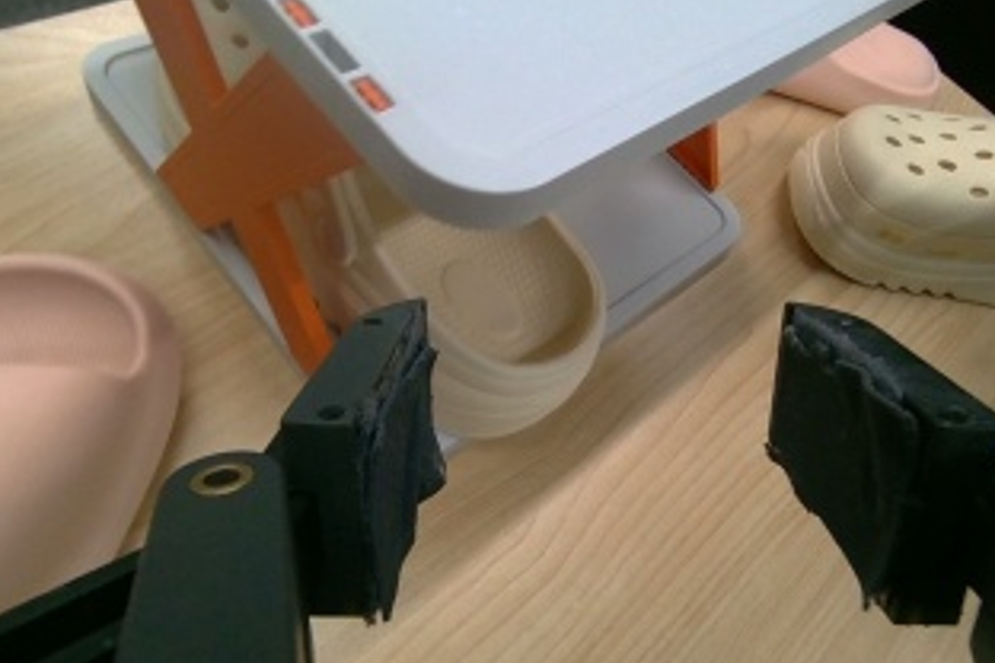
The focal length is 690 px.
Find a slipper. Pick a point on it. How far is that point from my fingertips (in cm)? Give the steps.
Where the fingertips would meet: pixel (597, 356), depth ≈ 11.2 cm
Slipper: pixel (926, 189), depth ≈ 35.3 cm
Ahead = object depth - fingertip depth = 35.3 - 11.2 = 24.1 cm
Right of the fingertips ≈ 19.0 cm
Down from the fingertips ≈ -8.2 cm
Straight-line distance = √(ahead² + right² + down²) = √(24.1² + 19.0² + (-8.2)²) = 31.8 cm
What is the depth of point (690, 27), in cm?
17.8
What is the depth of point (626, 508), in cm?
29.4
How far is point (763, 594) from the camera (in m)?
0.29
